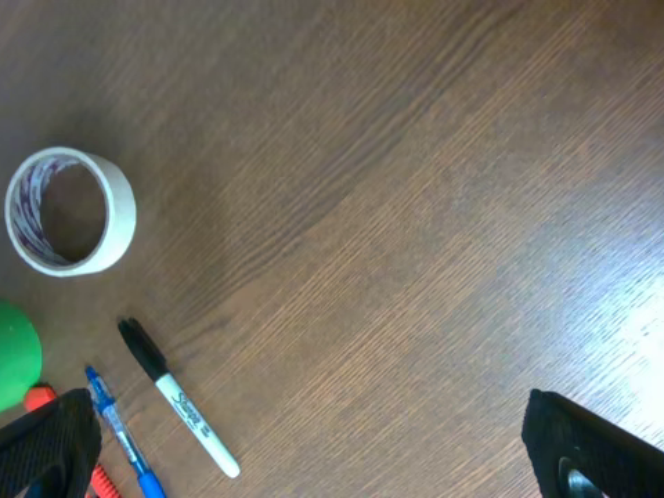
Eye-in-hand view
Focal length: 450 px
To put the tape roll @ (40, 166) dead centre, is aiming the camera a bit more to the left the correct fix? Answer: yes
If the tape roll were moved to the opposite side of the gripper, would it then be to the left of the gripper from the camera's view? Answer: no
